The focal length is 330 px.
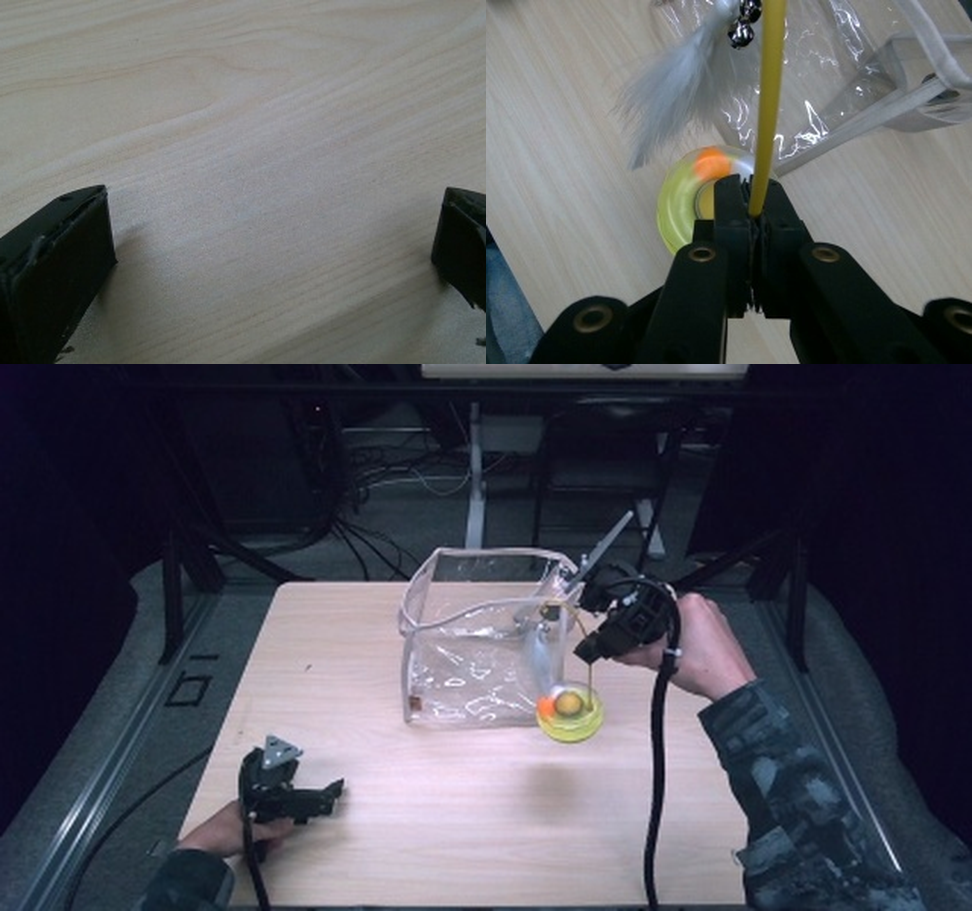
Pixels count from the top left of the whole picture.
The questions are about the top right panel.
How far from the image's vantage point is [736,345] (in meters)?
0.34

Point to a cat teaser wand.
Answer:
(768, 91)

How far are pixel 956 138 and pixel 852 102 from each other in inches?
5.10

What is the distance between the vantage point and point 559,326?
0.05 metres

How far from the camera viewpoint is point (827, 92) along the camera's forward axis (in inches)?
14.98

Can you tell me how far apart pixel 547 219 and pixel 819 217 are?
0.29 meters

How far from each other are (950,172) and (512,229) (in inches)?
19.09

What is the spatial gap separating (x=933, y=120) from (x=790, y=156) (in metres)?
0.15

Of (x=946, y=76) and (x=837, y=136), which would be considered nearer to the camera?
(x=946, y=76)

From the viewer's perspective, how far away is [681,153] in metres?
0.36

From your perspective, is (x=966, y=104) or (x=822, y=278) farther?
(x=966, y=104)

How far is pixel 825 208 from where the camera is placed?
36.7cm

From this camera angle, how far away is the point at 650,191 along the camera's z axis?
1.146 ft

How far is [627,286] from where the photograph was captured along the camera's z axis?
337 millimetres

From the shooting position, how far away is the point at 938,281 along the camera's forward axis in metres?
0.37

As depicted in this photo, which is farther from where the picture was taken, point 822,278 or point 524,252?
point 524,252

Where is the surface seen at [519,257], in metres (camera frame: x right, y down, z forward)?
(-0.215, 0.078, 0.330)

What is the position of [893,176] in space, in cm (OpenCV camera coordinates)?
(18.5, -0.6, 37.9)
